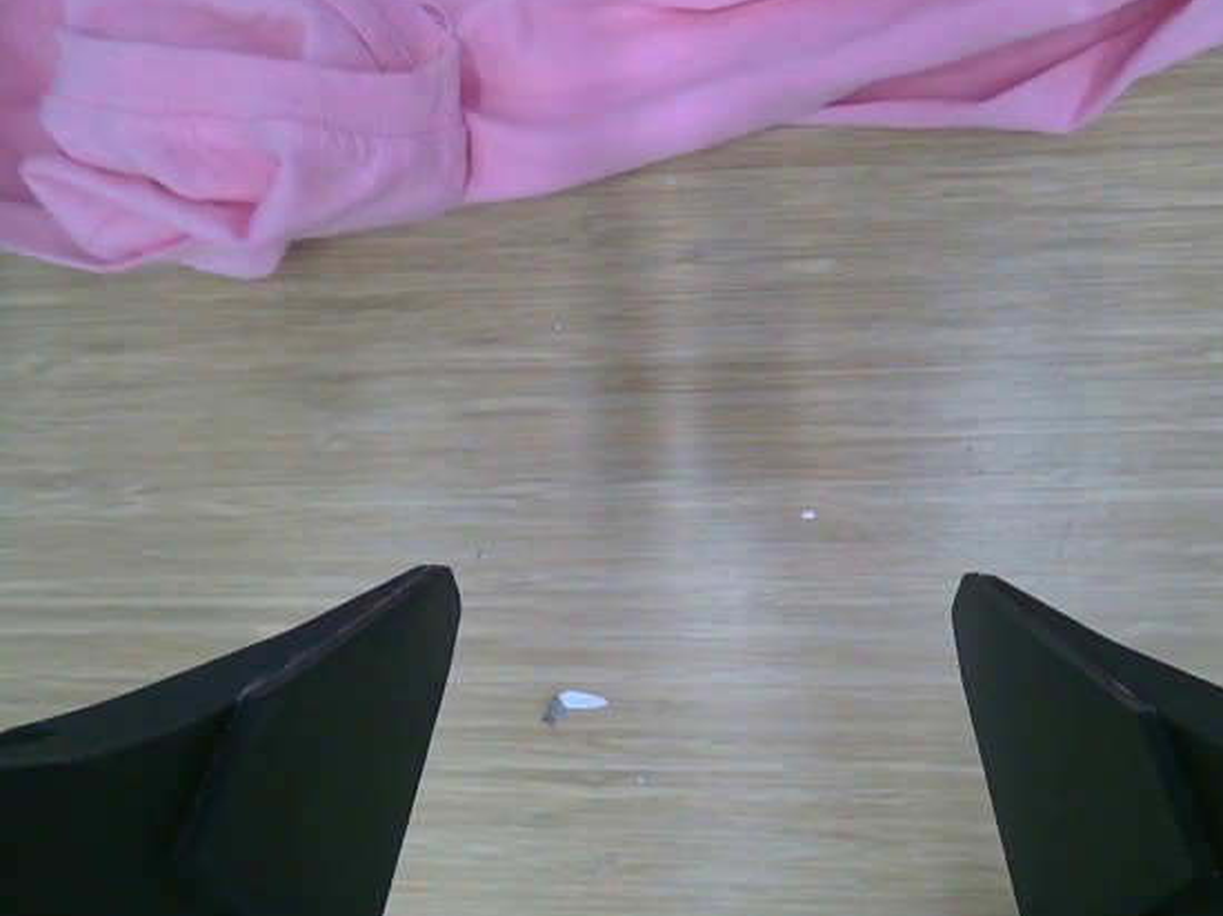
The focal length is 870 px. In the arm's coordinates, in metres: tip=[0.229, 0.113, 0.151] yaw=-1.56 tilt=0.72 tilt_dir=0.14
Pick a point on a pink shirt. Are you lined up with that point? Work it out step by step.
Pink shirt: at (299, 96)
Where the gripper would land if it went straight down: (753, 473)
Offset right in the image ≈ -0.120 m
Offset up in the image ≈ 0.105 m
Image right, in the arm's axes = (cos(yaw), sin(yaw)) = (cos(-1.56), sin(-1.56)) = (0.011, -1.000)
Image up, in the arm's axes = (-sin(yaw), cos(yaw)) = (1.000, 0.011)
Move = offset right × image right + offset up × image up = -0.120 × (0.011, -1.000) + 0.105 × (1.000, 0.011) = (0.104, 0.121) m
Target = tip + move = (0.229, 0.113) + (0.104, 0.121) = (0.333, 0.234) m
Distance to move = √(0.104² + 0.121²) = 0.160 m
Lined up (within 0.02 m)? 0.160 ≥ 0.02, so no
